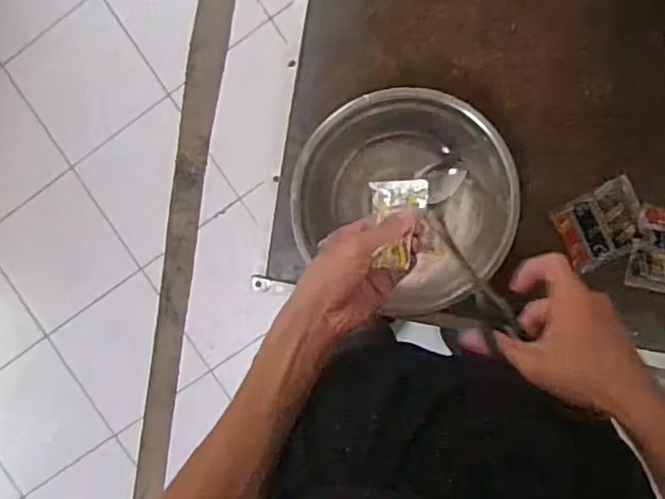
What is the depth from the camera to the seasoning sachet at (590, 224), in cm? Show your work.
Edges: (562, 241), (640, 204)
True span across the view ≈ 8.9 cm
Span in pixels = √((640 - 562)² + (241 - 204)²) = 86 px
Focal length ≈ 630 px
Depth = focal length · true span / span in pixels = 630 · 8.9 / 86 = 65.2 cm
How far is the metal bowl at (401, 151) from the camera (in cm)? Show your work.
Edges: (289, 200), (520, 200)
True span across the view ≈ 23.1 cm
Span in pixels = 520 - 289 = 231 px
Depth = focal length · true span / span in pixels = 630 · 23.1 / 231 = 63.0 cm
